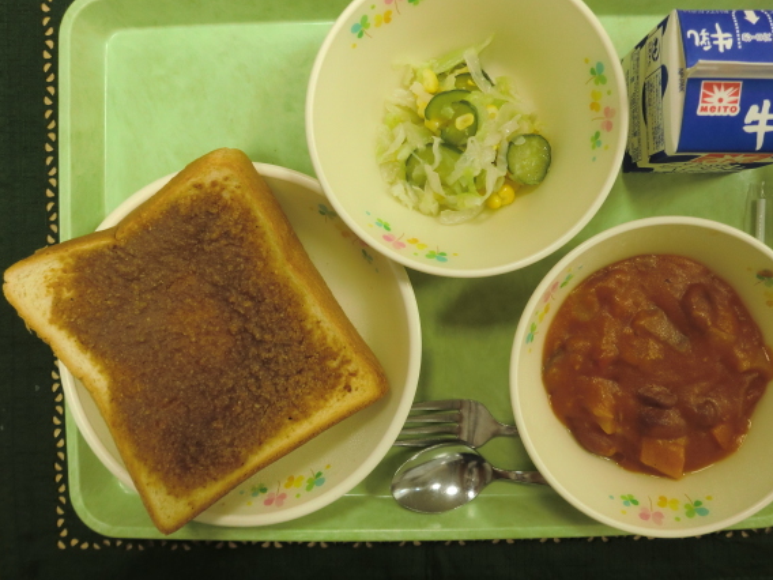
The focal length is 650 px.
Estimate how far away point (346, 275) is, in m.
0.30
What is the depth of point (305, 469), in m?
0.30
